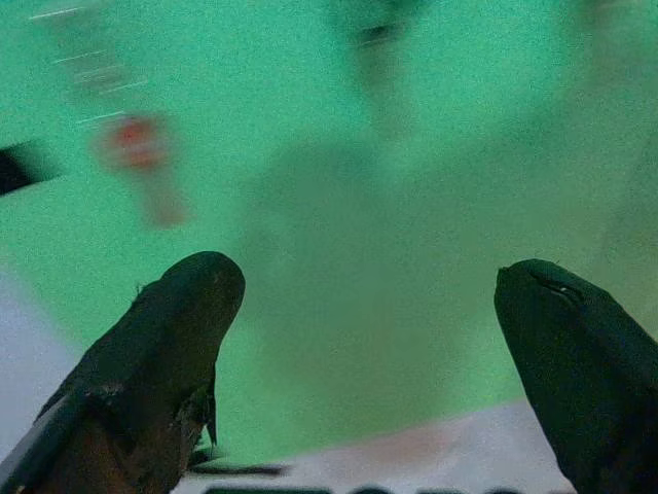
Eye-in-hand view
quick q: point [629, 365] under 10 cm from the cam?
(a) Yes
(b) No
a
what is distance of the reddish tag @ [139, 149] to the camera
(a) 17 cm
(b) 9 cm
a
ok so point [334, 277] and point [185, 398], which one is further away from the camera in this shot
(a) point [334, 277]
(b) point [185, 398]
a
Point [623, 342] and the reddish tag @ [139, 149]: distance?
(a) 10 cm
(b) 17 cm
b
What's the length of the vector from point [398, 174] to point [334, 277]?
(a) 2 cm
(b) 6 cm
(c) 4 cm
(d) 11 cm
b
